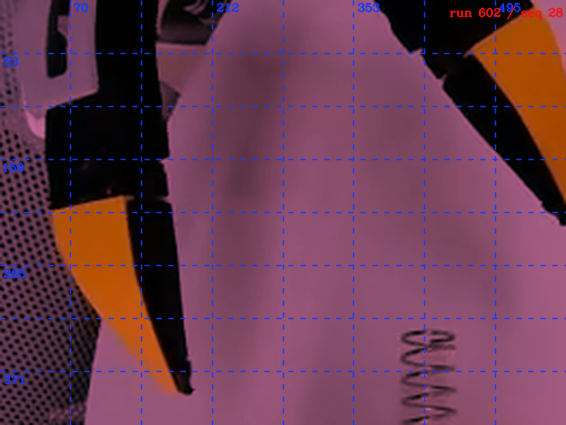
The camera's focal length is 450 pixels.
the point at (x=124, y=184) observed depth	97 mm
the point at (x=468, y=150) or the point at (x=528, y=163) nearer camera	the point at (x=528, y=163)
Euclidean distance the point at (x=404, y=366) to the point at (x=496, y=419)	36 mm
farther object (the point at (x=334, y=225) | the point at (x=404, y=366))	the point at (x=334, y=225)
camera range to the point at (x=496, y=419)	122 mm
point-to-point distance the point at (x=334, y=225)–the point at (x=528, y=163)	86 mm
